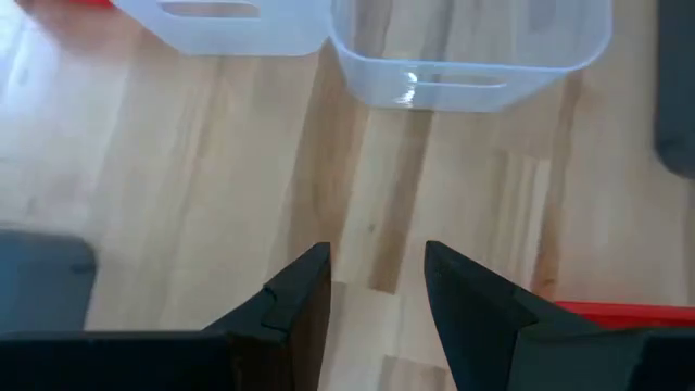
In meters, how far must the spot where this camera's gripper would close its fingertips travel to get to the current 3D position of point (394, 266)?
0.133

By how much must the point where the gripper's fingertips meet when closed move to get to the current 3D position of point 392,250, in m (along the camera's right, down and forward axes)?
(0.019, 0.016, 0.129)

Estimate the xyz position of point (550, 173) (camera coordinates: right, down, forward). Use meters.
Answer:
(0.139, -0.018, 0.243)

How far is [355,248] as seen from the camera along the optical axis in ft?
0.785

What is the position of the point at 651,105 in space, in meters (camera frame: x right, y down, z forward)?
(0.214, -0.066, 0.247)

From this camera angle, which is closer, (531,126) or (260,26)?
(260,26)

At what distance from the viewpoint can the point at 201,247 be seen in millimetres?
241

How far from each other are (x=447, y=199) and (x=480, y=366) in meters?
0.178

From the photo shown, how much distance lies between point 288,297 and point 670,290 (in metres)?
0.283

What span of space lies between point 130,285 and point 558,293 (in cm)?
29.0

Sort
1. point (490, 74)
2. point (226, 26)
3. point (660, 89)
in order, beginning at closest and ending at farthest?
point (490, 74)
point (226, 26)
point (660, 89)

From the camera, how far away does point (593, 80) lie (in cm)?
25.0

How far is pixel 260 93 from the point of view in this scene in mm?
252

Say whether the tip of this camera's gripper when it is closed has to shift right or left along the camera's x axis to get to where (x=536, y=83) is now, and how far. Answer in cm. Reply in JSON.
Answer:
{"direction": "right", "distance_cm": 8.9}

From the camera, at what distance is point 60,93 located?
254mm

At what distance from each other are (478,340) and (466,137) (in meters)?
0.197

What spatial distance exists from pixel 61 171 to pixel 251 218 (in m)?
0.142

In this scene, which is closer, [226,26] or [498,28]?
[226,26]

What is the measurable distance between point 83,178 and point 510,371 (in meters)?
0.290

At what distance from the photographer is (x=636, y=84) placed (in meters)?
0.249

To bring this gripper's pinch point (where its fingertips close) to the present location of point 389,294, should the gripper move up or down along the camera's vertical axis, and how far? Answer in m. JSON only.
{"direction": "down", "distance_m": 0.045}

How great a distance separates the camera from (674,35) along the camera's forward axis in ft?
0.780

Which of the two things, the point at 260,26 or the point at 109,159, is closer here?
the point at 260,26

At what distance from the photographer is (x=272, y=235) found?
241mm

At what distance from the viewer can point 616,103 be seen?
24.8 centimetres

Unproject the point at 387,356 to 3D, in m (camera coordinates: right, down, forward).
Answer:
(0.024, 0.105, 0.232)

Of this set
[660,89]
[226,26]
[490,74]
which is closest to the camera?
[490,74]
